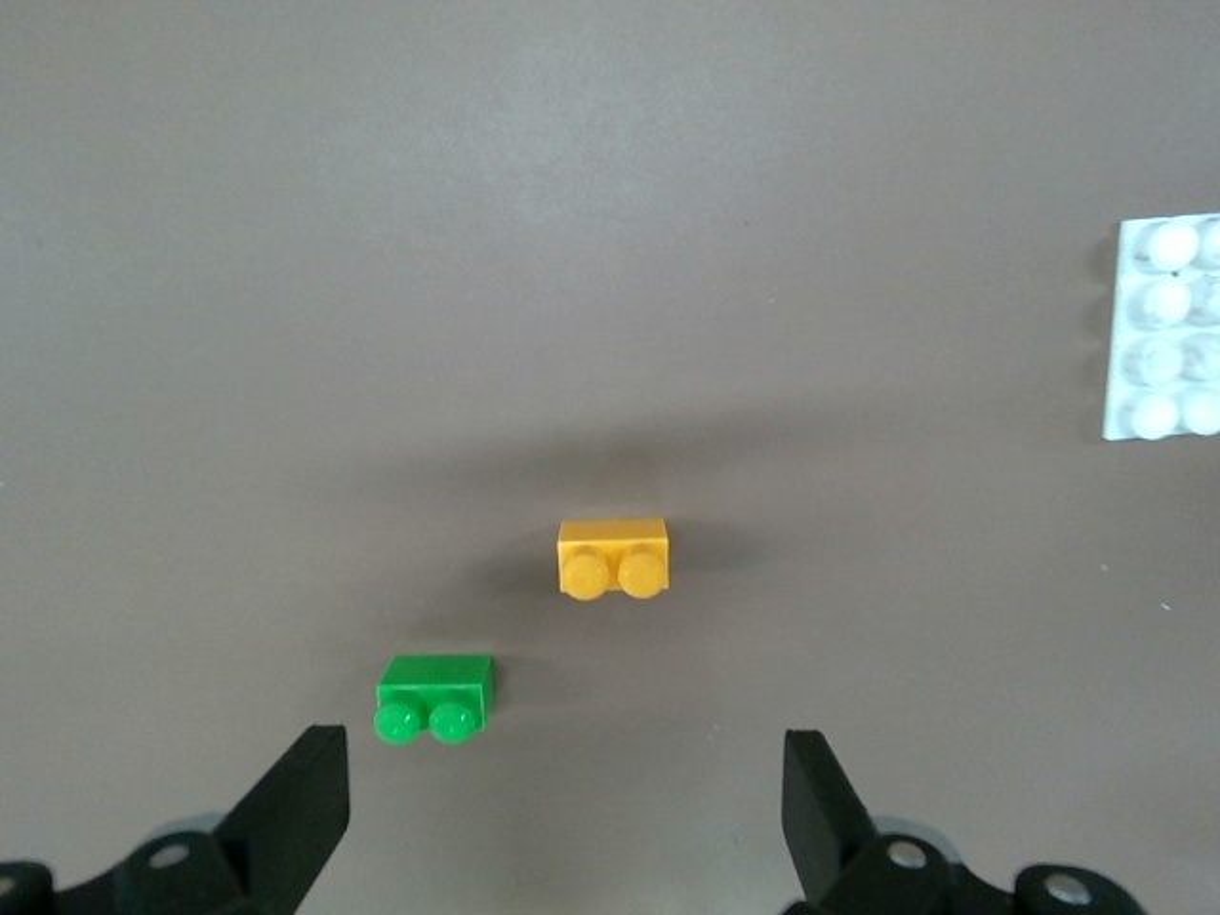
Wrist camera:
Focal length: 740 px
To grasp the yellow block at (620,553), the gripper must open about 6 cm.
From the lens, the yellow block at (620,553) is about 41 cm away.
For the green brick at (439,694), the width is 7 cm.
